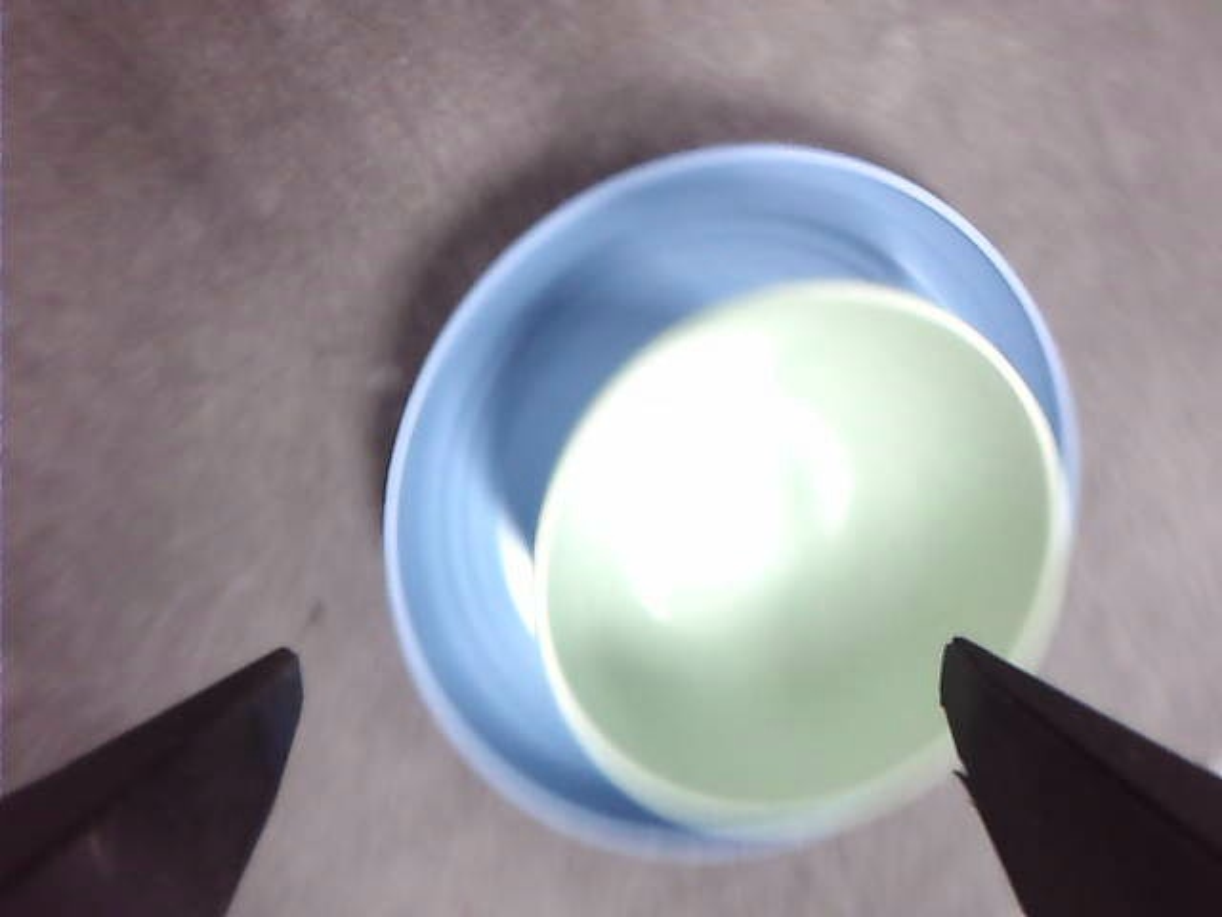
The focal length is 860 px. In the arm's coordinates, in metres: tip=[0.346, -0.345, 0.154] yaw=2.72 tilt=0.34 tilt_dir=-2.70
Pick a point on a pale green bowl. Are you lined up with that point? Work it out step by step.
Pale green bowl: at (812, 488)
Where the gripper would land: (554, 553)
Offset right in the image: about 0.084 m
Offset up in the image: about 0.007 m
Image right, in the arm's axes = (cos(yaw), sin(yaw)) = (cos(2.72), sin(2.72)) = (-0.912, 0.409)
Image up, in the arm's axes = (-sin(yaw), cos(yaw)) = (-0.409, -0.912)
Move = offset right * image right + offset up * image up = 0.084 * (-0.912, 0.409) + 0.007 * (-0.409, -0.912) = (-0.079, 0.028) m
New position = tip + move = (0.346, -0.345) + (-0.079, 0.028) = (0.267, -0.317) m
Length of the move = sqrt((-0.079)^2 + 0.028^2) = 0.084 m
Lined up (within 0.02 m)? 0.084 >= 0.02, so no
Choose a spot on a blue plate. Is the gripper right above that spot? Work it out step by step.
Blue plate: at (690, 230)
Where the gripper would land: (554, 553)
Offset right in the image: about 0.043 m
Offset up in the image: about 0.080 m
Image right, in the arm's axes = (cos(yaw), sin(yaw)) = (cos(2.72), sin(2.72)) = (-0.912, 0.409)
Image up, in the arm's axes = (-sin(yaw), cos(yaw)) = (-0.409, -0.912)
Move = offset right * image right + offset up * image up = 0.043 * (-0.912, 0.409) + 0.080 * (-0.409, -0.912) = (-0.072, -0.055) m
New position = tip + move = (0.346, -0.345) + (-0.072, -0.055) = (0.274, -0.400) m
Length of the move = sqrt((-0.072)^2 + (-0.055)^2) = 0.091 m
Lined up (within 0.02 m)? 0.091 >= 0.02, so no
